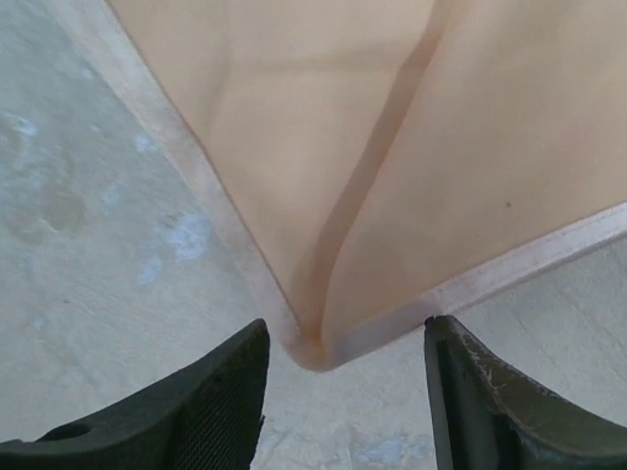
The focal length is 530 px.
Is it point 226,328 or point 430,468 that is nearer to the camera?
point 226,328

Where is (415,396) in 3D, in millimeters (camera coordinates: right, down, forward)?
(40, 63, 200)

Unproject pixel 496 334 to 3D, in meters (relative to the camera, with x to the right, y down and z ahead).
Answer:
(0.066, 0.036, 0.184)

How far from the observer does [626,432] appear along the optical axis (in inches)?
2.76

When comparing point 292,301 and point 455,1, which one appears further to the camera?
point 292,301

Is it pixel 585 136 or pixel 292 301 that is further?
pixel 292 301

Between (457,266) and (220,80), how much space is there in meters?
0.086

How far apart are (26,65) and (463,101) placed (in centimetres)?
11.3

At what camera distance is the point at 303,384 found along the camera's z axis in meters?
0.197

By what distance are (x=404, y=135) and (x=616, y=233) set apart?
73mm

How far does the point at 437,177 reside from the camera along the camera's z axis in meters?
0.148

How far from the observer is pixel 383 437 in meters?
0.211

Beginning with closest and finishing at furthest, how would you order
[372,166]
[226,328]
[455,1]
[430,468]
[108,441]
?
[108,441] < [455,1] < [372,166] < [226,328] < [430,468]

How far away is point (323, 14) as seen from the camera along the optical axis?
133 mm

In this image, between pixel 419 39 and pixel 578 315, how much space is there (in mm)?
114

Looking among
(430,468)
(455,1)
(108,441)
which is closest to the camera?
(108,441)

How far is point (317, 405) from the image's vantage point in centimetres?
20.2

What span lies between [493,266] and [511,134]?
1.61 inches

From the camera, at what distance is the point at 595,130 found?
139 millimetres

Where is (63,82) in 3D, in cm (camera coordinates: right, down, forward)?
(-6.4, -3.9, 14.6)

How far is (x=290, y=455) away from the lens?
0.216m

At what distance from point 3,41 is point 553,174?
149 millimetres

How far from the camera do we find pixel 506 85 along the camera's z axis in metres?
0.136
